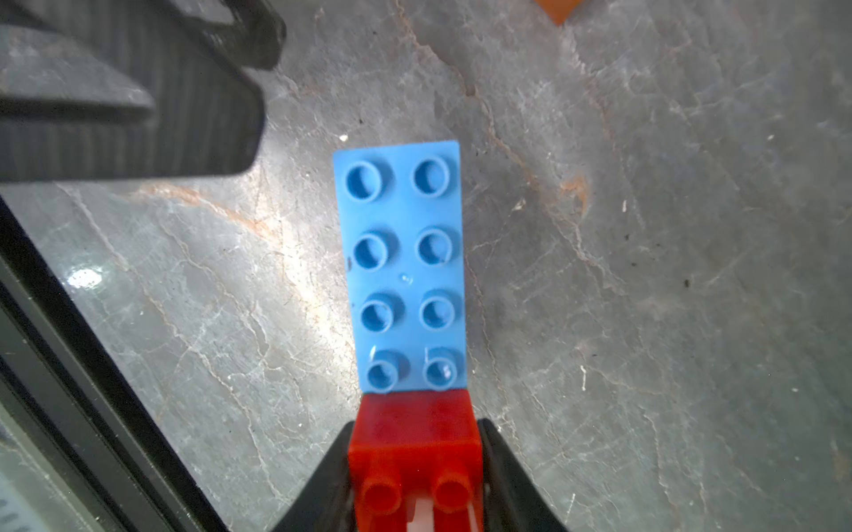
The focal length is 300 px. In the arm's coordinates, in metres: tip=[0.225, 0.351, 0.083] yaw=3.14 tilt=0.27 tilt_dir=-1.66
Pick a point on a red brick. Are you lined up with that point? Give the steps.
Red brick: at (413, 433)
Going straight down, the gripper lands at: (419, 435)
Offset right in the image ≈ -0.002 m
Offset up in the image ≈ 0.016 m
Image right, in the arm's axes = (cos(yaw), sin(yaw)) = (cos(3.14), sin(3.14)) = (-1.000, 0.002)
Image up, in the arm's axes = (-sin(yaw), cos(yaw)) = (-0.002, -1.000)
Move = offset right · image right + offset up · image up = -0.002 · (-1.000, 0.002) + 0.016 · (-0.002, -1.000) = (0.002, -0.016) m
Target = tip + move = (0.225, 0.351) + (0.002, -0.016) = (0.227, 0.335) m
Length of the move = √(0.002² + (-0.016)²) = 0.016 m
Lined up (within 0.02 m)? 0.016 < 0.02, so yes
